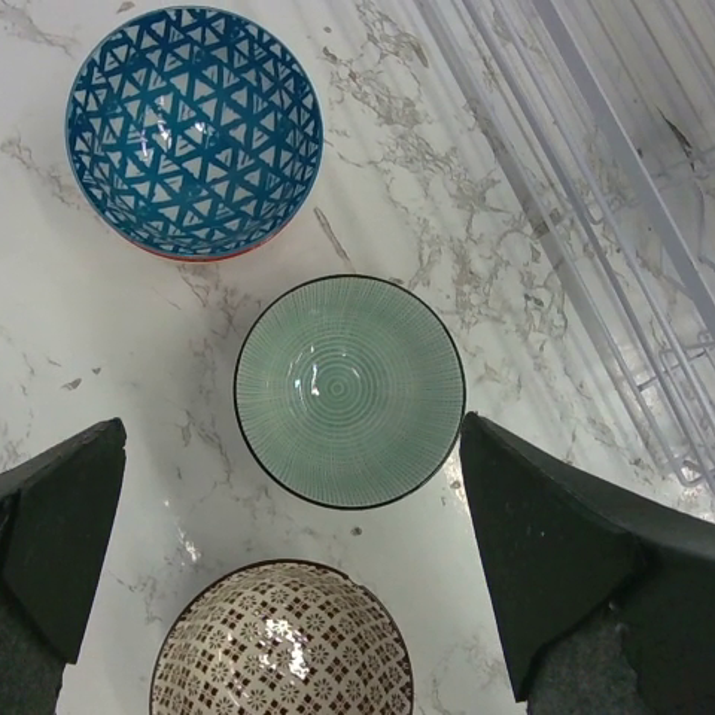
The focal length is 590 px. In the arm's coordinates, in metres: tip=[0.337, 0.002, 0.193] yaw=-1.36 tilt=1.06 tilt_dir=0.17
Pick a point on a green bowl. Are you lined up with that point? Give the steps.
Green bowl: pixel (350, 386)
Where the gripper would land, going straight down: (276, 447)
Error right in the picture ≈ 0.042 m
Error up in the picture ≈ 0.034 m
Picture right, in the arm's axes = (cos(yaw), sin(yaw)) = (cos(-1.36), sin(-1.36)) = (0.209, -0.978)
Picture up, in the arm's axes = (-sin(yaw), cos(yaw)) = (0.978, 0.209)
Move = error right × picture right + error up × picture up = 0.042 × (0.209, -0.978) + 0.034 × (0.978, 0.209) = (0.042, -0.034) m
Goal = tip + move = (0.337, 0.002) + (0.042, -0.034) = (0.379, -0.032) m
Length of the move = √(0.042² + (-0.034)²) = 0.054 m
Lined up (within 0.02 m)? 0.054 ≥ 0.02, so no
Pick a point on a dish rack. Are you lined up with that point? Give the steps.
Dish rack: pixel (611, 75)
Where the gripper would land, going straight down: (276, 447)
Error right in the picture ≈ 0.225 m
Error up in the picture ≈ 0.245 m
Picture right, in the arm's axes = (cos(yaw), sin(yaw)) = (cos(-1.36), sin(-1.36)) = (0.209, -0.978)
Picture up, in the arm's axes = (-sin(yaw), cos(yaw)) = (0.978, 0.209)
Move = error right × picture right + error up × picture up = 0.225 × (0.209, -0.978) + 0.245 × (0.978, 0.209) = (0.287, -0.169) m
Goal = tip + move = (0.337, 0.002) + (0.287, -0.169) = (0.624, -0.167) m
Length of the move = √(0.287² + (-0.169)²) = 0.333 m
Lined up (within 0.02 m)? 0.333 ≥ 0.02, so no
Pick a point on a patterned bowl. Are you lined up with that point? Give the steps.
Patterned bowl: pixel (194, 127)
Where the gripper would land, going straight down: (276, 447)
Error right in the picture ≈ -0.044 m
Error up in the picture ≈ 0.171 m
Picture right, in the arm's axes = (cos(yaw), sin(yaw)) = (cos(-1.36), sin(-1.36)) = (0.209, -0.978)
Picture up, in the arm's axes = (-sin(yaw), cos(yaw)) = (0.978, 0.209)
Move = error right × picture right + error up × picture up = -0.044 × (0.209, -0.978) + 0.171 × (0.978, 0.209) = (0.158, 0.079) m
Goal = tip + move = (0.337, 0.002) + (0.158, 0.079) = (0.495, 0.081) m
Length of the move = √(0.158² + 0.079²) = 0.177 m
Lined up (within 0.02 m)? 0.177 ≥ 0.02, so no
